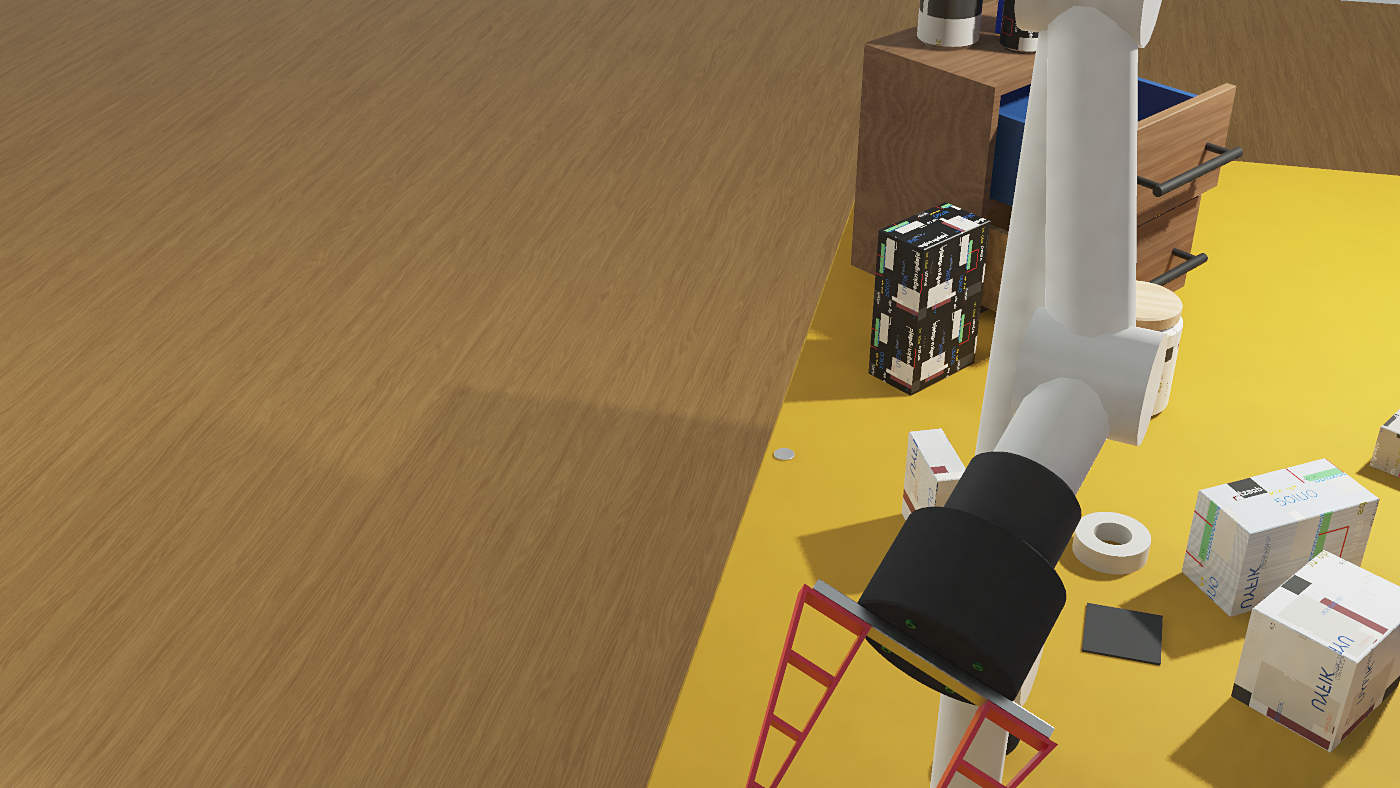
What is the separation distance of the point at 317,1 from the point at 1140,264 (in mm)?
4352

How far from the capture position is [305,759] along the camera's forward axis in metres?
2.297

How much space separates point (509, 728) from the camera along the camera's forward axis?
2.354 meters

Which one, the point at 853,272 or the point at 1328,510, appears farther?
the point at 853,272

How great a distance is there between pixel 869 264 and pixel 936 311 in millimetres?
263

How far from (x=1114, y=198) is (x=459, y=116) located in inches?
154.02

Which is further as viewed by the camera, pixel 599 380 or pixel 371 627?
pixel 599 380

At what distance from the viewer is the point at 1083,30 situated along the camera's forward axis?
2.432 ft

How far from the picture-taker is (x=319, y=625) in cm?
255.6

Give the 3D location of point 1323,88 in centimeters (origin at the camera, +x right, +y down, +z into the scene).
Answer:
(189.6, -92.9, 470.7)

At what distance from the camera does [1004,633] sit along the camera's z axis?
66.3cm

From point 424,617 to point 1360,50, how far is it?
12.629 ft

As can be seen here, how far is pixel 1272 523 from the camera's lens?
121.6 centimetres

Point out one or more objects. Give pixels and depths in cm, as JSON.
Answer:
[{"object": "tile", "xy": [1123, 634], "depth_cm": 122.7}]

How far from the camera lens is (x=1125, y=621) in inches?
48.82

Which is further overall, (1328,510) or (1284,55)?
(1284,55)

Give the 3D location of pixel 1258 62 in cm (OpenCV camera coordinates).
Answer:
(176.9, -105.0, 490.2)

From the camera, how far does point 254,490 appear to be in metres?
2.884
